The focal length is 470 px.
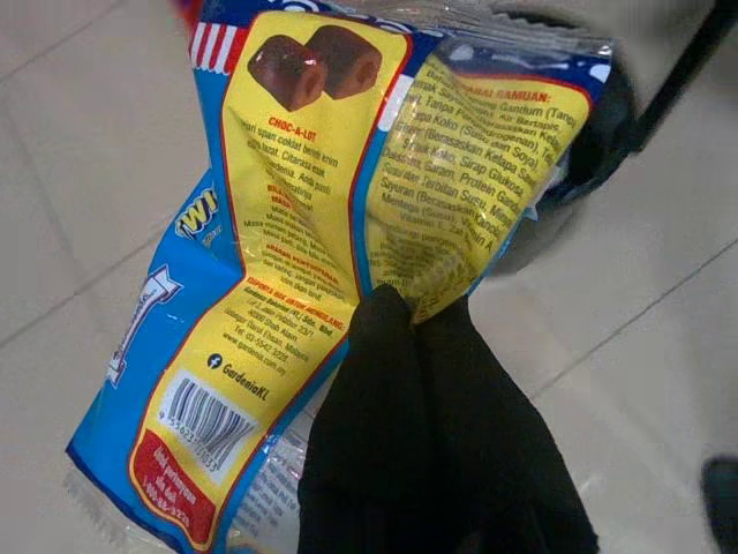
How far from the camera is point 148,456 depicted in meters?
0.118

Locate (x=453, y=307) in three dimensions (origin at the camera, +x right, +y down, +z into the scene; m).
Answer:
(0.015, 0.005, 0.086)

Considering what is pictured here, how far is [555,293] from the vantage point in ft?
2.177

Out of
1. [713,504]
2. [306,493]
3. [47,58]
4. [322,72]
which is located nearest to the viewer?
[306,493]

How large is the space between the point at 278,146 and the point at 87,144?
2.916 ft

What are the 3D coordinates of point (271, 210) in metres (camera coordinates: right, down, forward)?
(-0.024, -0.017, 0.111)

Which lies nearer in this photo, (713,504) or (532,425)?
(532,425)

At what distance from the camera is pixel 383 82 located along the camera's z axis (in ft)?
0.270

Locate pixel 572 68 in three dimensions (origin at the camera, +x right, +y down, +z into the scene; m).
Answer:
(0.033, -0.035, 0.076)

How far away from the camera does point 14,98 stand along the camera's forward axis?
2.820 ft

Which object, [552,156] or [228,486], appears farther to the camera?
[228,486]

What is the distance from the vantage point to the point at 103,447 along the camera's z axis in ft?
0.404

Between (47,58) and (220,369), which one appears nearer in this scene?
(220,369)

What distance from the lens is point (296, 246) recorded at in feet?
0.372

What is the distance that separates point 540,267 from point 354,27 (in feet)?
2.081

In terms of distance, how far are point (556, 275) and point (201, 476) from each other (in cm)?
63.5

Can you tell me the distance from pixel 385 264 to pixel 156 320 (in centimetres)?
7.2

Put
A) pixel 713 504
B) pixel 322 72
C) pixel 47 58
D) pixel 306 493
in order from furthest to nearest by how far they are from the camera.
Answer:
1. pixel 47 58
2. pixel 713 504
3. pixel 322 72
4. pixel 306 493

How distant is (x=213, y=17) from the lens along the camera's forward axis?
0.098 m

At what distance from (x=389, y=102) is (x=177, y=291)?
0.271 ft

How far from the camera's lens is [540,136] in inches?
2.93

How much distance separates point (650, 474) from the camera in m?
0.590

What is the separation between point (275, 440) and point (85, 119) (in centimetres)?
92.4
